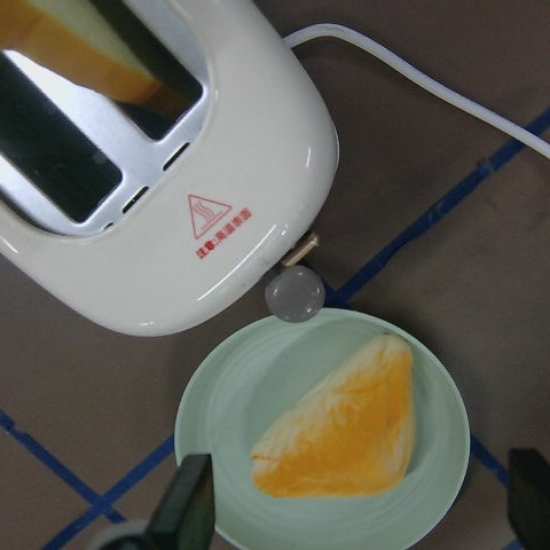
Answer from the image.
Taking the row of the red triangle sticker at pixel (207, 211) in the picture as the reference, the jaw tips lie below it.
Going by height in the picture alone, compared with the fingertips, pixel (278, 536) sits lower.
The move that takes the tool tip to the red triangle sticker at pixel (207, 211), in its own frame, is 52 mm to the left, 79 mm up and 37 mm forward.
